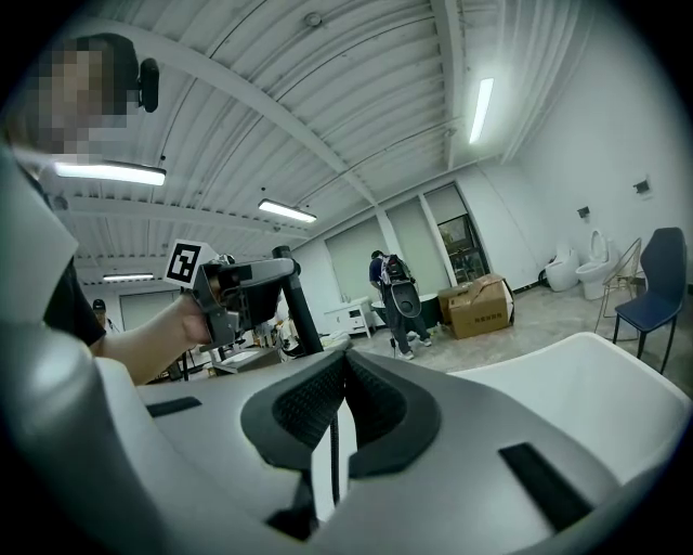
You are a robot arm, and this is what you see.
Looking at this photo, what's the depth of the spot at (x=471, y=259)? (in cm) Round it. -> About 299 centimetres
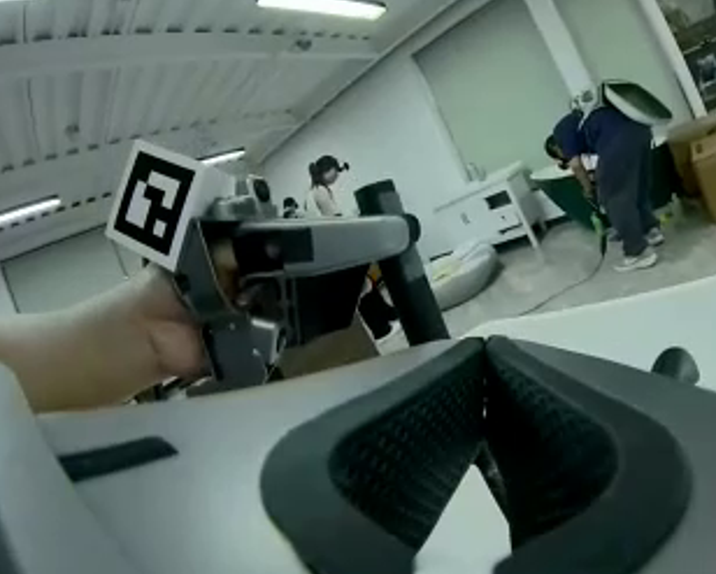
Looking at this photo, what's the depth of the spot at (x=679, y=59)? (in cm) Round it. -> About 168 centimetres
